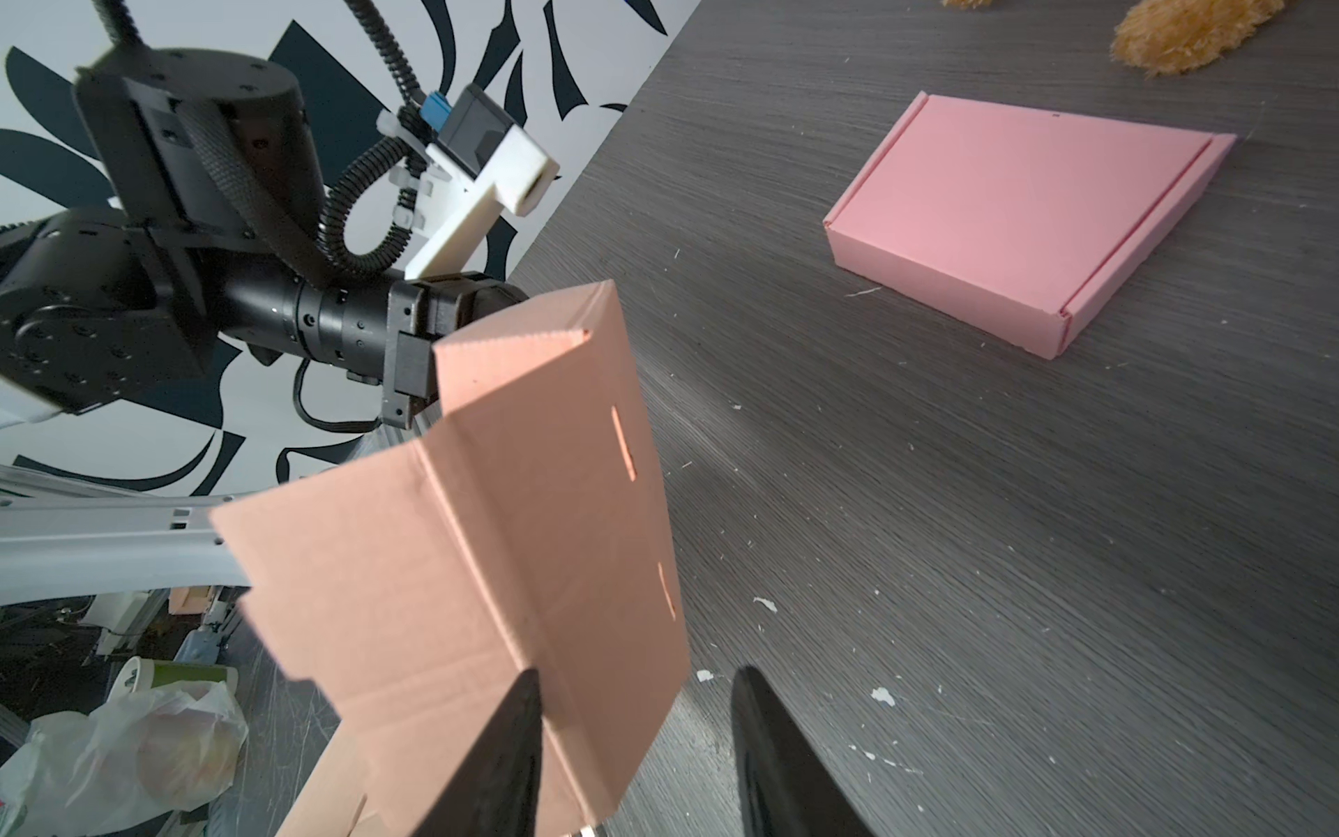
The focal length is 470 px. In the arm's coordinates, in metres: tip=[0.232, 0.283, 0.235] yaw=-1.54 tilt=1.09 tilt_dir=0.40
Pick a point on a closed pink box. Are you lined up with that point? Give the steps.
Closed pink box: at (1014, 217)
Going straight down, the gripper lands at: (865, 693)
Gap right in the image ~ 0.134 m
Gap up in the image ~ 0.212 m
Image right, in the arm's axes = (cos(yaw), sin(yaw)) = (cos(-1.54), sin(-1.54)) = (0.031, -1.000)
Image up, in the arm's axes = (-sin(yaw), cos(yaw)) = (1.000, 0.031)
Move = gap right * image right + gap up * image up = 0.134 * (0.031, -1.000) + 0.212 * (1.000, 0.031) = (0.216, -0.127) m
Target = tip + move = (0.232, 0.283) + (0.216, -0.127) = (0.448, 0.156) m
Distance to move = sqrt(0.216**2 + (-0.127)**2) = 0.251 m
Lined up (within 0.02 m)? 0.251 >= 0.02, so no
